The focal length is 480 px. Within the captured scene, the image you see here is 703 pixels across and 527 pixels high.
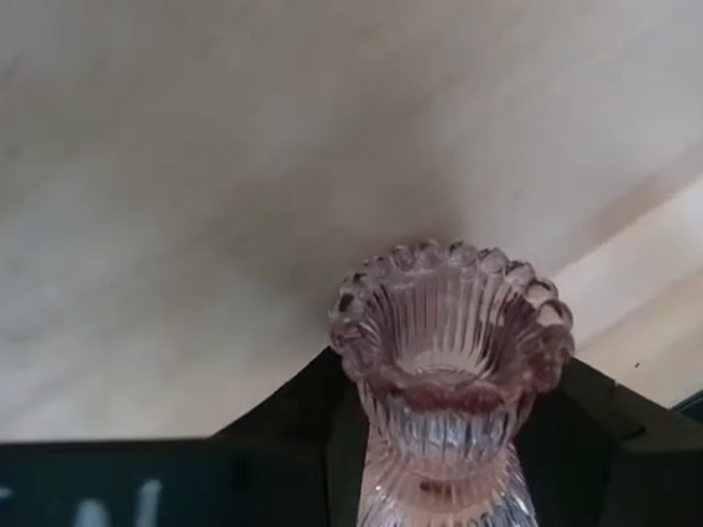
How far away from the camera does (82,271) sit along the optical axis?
68mm

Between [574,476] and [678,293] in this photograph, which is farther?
[678,293]

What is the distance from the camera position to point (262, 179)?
0.217 feet

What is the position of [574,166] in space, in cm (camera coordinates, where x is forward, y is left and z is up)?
(8.3, -4.1, 1.8)

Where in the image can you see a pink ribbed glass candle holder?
(445, 359)

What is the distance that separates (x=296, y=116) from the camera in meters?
0.06

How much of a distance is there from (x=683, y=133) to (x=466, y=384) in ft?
0.21

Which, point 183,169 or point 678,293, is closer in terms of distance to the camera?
point 183,169

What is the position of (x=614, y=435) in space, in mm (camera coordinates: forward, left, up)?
(57, -34, -22)

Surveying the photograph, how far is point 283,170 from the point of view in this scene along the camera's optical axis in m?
0.07

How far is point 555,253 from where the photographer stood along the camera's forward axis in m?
0.10

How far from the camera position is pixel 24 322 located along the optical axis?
71 mm

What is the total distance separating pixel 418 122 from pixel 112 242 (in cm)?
4.5

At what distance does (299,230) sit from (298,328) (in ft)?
0.08

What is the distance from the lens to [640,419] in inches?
2.37

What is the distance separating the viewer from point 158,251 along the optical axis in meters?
0.07

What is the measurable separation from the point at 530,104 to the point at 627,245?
0.189ft

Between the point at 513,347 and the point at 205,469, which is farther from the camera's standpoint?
the point at 513,347
